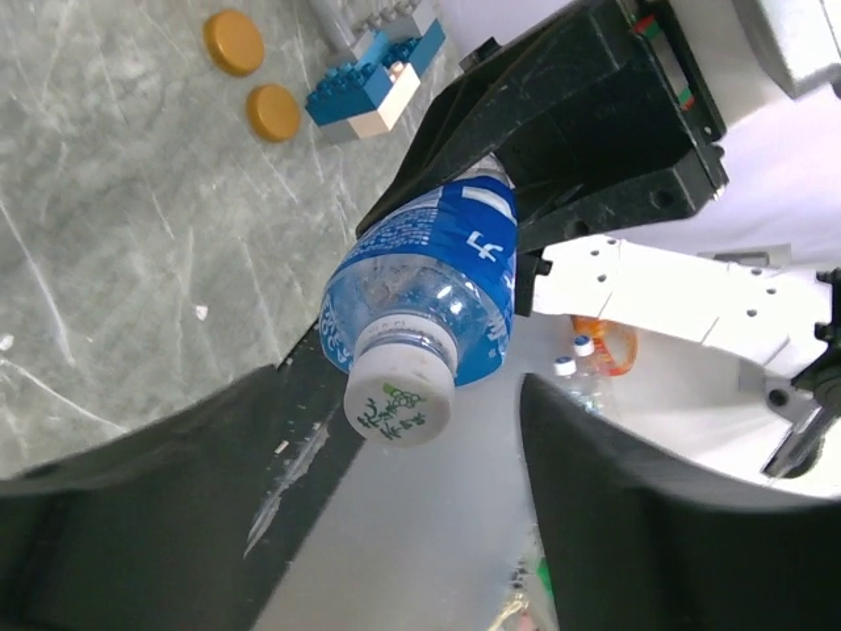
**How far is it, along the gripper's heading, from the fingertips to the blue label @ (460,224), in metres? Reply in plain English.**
In the pointing direction, the distance still to close between the jaws and the blue label @ (460,224) is 0.049 m.

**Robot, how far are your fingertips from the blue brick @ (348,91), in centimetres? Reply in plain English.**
The blue brick @ (348,91) sits 29.9 cm from the gripper's fingertips.

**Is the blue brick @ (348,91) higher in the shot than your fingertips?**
Yes.

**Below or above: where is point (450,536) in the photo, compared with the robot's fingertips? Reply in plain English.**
Point (450,536) appears below the robot's fingertips in the photo.

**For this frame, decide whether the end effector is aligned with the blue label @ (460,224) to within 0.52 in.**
No.

